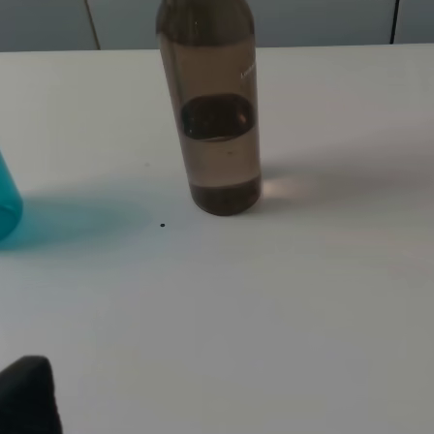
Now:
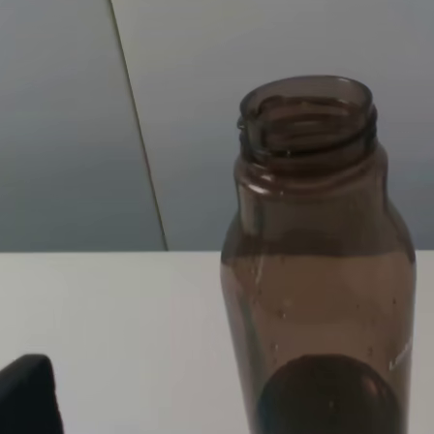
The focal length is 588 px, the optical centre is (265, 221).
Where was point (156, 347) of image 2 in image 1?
[84, 103]
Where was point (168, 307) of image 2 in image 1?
[88, 79]
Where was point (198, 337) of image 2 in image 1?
[113, 96]
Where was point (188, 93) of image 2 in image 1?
out of view
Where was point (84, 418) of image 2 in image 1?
[44, 143]
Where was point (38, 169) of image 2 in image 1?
out of view
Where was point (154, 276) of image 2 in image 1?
[74, 59]
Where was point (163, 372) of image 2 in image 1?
[92, 117]
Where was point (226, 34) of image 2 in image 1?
out of view
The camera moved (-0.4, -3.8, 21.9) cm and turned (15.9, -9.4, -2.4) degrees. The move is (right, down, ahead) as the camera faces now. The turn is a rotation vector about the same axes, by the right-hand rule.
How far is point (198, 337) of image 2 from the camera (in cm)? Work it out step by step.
Match in image 1: (113, 96)
Lens distortion: small
Corrected for the turn = (113, 96) rotated by (-15.9, 9.4, 2.4) degrees = (217, 259)
Parallax in y = 259 - 337 = -78 px
Pixels from centre = 259 - 221 = 38 px
Depth = (focal length * move down - pixels from centre * move ahead) / parallax = (588 * (-3.8) - 38 * 21.9) / (-78) = (-2234.4 - 832.2) / (-78) = -3066.6 / (-78) = 39.3 cm
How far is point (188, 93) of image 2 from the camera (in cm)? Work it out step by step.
Match in image 1: out of view, so can't triangulate
Estimated depth: about 55.8 cm
